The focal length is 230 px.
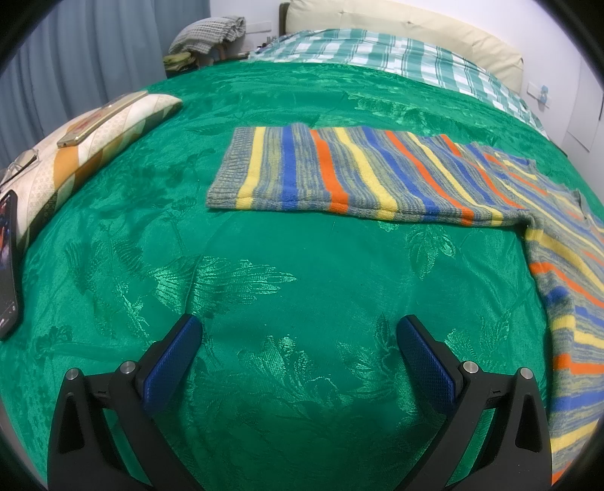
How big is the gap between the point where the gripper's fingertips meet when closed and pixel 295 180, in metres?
0.080

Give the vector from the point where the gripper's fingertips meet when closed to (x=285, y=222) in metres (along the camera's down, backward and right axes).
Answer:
(-0.049, -0.001, -0.008)

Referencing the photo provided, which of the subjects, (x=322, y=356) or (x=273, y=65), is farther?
(x=273, y=65)

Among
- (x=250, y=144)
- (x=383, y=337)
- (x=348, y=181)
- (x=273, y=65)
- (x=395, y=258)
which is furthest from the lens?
(x=273, y=65)

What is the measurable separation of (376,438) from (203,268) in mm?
113

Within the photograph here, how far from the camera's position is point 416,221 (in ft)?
0.429

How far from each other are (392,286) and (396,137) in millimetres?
165

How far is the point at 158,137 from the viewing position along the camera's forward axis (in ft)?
0.767

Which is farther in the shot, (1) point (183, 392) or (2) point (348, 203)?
(2) point (348, 203)

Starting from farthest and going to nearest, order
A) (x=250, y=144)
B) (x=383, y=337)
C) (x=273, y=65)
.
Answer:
(x=273, y=65), (x=250, y=144), (x=383, y=337)

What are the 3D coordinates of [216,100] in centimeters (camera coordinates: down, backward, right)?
(-25.3, -32.0, -14.3)

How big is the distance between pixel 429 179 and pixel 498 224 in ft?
0.216

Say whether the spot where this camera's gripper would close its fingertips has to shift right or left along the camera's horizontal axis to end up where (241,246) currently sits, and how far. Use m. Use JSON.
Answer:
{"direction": "left", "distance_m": 0.031}

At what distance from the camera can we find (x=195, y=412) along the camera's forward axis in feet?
0.230

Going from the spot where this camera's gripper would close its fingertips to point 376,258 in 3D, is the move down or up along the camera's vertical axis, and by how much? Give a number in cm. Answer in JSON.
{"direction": "up", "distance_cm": 2.9}

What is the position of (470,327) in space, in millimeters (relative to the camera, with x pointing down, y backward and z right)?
(40, -90, 87)

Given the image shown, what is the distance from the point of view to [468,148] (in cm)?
20.9

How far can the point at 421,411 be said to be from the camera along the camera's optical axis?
0.227 feet

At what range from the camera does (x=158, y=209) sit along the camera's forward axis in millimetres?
143

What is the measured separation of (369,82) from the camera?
42.7 cm

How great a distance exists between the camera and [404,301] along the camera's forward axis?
0.102 meters

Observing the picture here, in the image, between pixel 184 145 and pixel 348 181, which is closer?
pixel 348 181

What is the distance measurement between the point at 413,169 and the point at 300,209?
10.0 cm

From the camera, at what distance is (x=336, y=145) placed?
0.566 ft

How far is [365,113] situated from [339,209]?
0.701ft

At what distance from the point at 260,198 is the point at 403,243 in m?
0.088

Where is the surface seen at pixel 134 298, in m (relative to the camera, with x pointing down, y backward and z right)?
(0.027, -0.100, -0.090)
